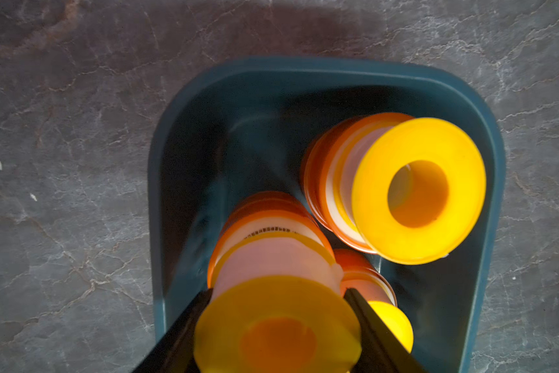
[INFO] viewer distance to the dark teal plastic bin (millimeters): 154
